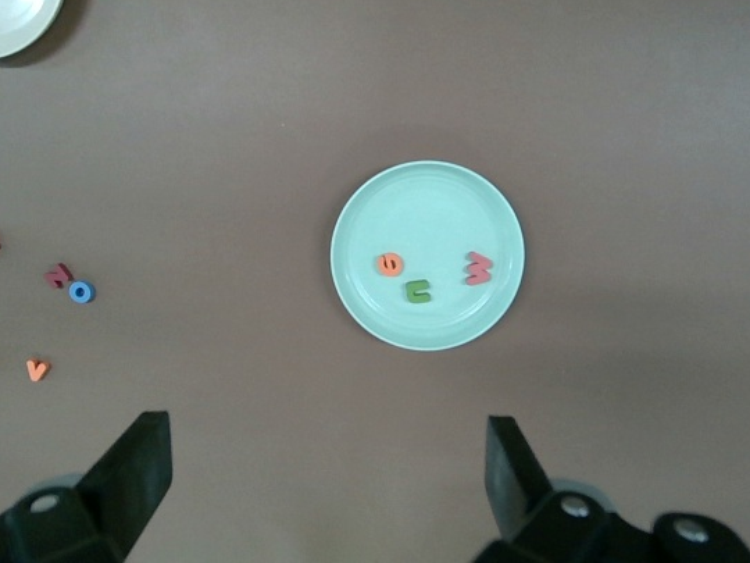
> the blue plate at (428,214) how wide
Report lengths in cm. Number only.
19.8
> Could you estimate how far the blue plate at (428,214) is from the camera in cm? Number only.
56.4
